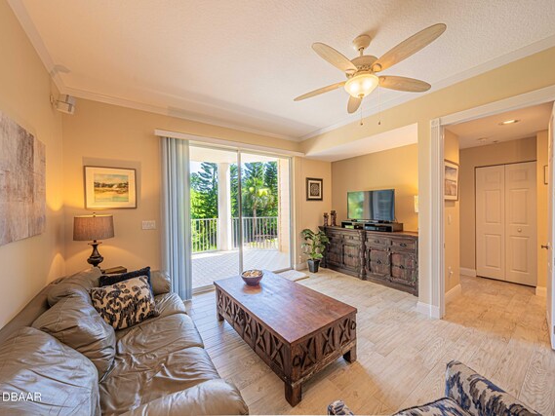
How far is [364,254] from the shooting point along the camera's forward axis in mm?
4017

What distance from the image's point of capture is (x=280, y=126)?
398cm

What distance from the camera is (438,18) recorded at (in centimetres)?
171

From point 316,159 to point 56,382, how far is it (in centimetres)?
476

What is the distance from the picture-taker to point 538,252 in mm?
3306

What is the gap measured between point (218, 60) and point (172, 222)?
2.09 metres

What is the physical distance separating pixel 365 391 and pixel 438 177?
230 cm

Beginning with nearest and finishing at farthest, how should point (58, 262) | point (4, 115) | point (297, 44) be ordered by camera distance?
point (4, 115)
point (297, 44)
point (58, 262)

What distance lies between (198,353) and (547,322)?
3553mm

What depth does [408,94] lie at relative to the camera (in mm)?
2834

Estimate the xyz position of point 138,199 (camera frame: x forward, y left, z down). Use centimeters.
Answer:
(295, 185, -12)

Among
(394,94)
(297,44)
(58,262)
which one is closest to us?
(297,44)

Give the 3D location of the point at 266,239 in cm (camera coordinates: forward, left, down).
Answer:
(634, 32, 89)

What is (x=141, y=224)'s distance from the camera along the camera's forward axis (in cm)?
297

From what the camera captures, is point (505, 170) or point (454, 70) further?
point (505, 170)

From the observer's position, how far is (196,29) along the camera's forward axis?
69.8 inches

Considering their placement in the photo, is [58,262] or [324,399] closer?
[324,399]

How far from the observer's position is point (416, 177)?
12.7 feet

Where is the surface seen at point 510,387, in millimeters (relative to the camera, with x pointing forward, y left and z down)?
(1661, -1708, 1318)

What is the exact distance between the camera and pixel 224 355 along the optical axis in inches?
80.5

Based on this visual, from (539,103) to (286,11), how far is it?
2362 millimetres

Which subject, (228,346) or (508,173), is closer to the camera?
(228,346)

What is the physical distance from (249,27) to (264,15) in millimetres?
176
